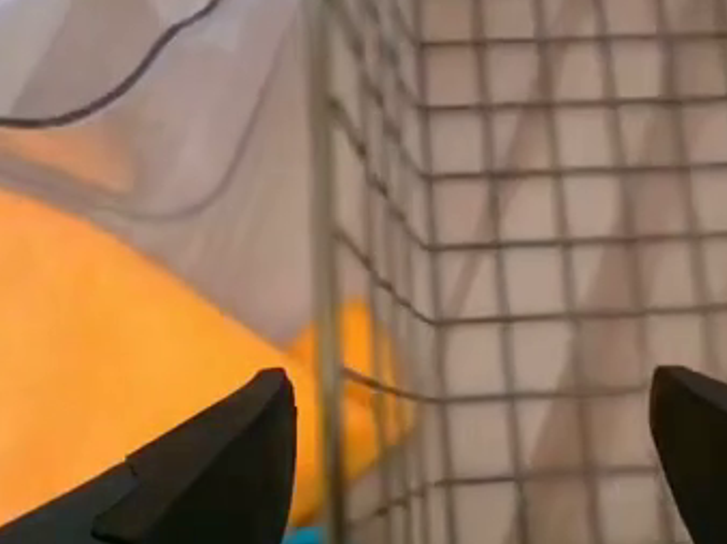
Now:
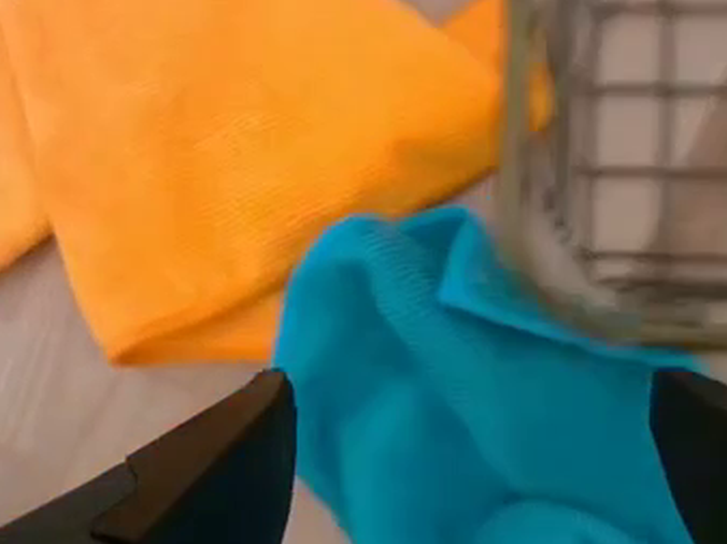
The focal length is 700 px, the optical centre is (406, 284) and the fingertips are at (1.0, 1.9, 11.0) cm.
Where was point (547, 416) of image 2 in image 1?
out of view
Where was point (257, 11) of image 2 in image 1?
[110, 360]
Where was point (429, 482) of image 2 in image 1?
out of view
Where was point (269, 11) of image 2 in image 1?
[123, 359]
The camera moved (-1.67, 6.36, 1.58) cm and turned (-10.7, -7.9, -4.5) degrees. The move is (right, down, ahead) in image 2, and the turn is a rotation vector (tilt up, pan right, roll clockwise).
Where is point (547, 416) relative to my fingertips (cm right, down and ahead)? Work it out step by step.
In image 1: out of view, so can't triangulate
Estimated depth: about 21.5 cm
Right of the camera = (x - centre x) * depth / focal length = (547 - 406) * 21.5 / 700 = 4.3 cm
Down from the camera = (y - centre y) * depth / focal length = (416 - 284) * 21.5 / 700 = 4.1 cm
Offset = (right, down, depth) - fingertips = (4.3, 4.1, 21.5) - (1.0, 1.9, 11.0) = (3.3, 2.2, 10.5) cm
Is that point where the fingertips would close? no
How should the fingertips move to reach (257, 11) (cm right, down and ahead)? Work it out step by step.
In image 1: (110, 360)
Lens distortion: small
Without the rotation = (110, 360) rotated by (10.7, 7.9, 4.5) degrees = (219, 210)
Shift in y = 210 - 11 = 199 px
Pixels from centre = 210 - 284 = -74 px
Depth = (focal length * move down - pixels from centre * move ahead) / shift = (700 * 6.36 - (-74) * 1.58) / 199 = (4452 - (-116.92)) / 199 = 4568.92 / 199 = 23.0 cm
Right of the camera = (x - centre x) * depth / focal length = (257 - 406) * 23.0 / 700 = -4.9 cm
Down from the camera = (y - centre y) * depth / focal length = (11 - 284) * 23.0 / 700 = -9.0 cm
Offset = (right, down, depth) - fingertips = (-4.9, -9.0, 23.0) - (1.0, 1.9, 11.0) = (-5.9, -10.9, 12.0) cm
Is that point where the fingertips would close? no
